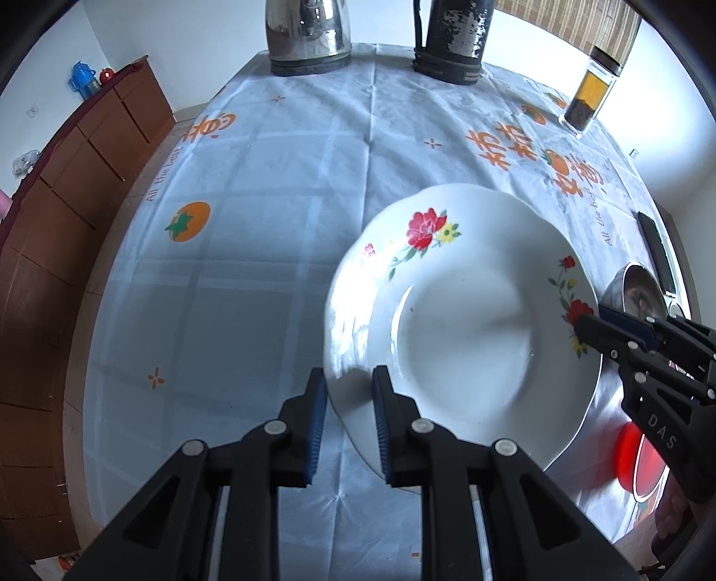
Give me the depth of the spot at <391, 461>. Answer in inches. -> About 2.8 in from the camera.
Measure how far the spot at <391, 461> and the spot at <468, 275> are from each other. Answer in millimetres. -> 125 mm or so.
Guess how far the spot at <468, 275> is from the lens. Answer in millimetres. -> Its depth is about 158 mm.
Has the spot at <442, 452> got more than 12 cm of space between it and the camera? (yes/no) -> No
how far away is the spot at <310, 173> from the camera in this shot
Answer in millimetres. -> The depth is 262 mm.
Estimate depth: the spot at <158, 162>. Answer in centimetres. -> It's 142.9 cm away.
